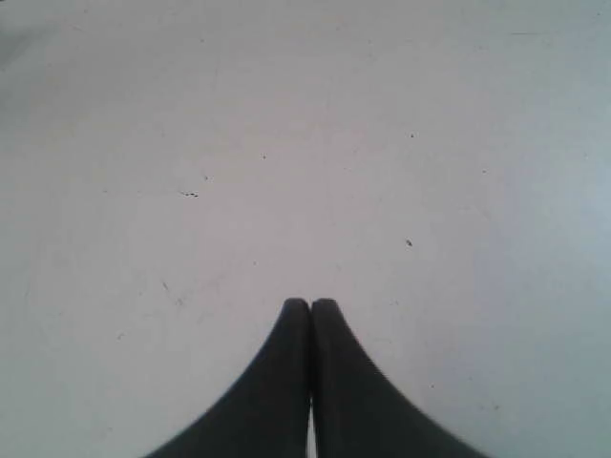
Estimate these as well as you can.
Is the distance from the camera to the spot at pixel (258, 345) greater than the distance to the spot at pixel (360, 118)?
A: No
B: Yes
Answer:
A
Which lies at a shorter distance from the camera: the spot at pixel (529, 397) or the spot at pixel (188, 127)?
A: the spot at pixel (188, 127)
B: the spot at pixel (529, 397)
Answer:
B
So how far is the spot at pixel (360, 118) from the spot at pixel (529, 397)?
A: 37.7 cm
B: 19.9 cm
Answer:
B
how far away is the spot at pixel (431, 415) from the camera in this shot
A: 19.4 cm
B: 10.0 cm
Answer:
A
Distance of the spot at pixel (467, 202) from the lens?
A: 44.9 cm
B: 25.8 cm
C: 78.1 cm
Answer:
B
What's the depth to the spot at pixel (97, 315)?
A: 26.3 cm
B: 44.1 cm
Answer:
A
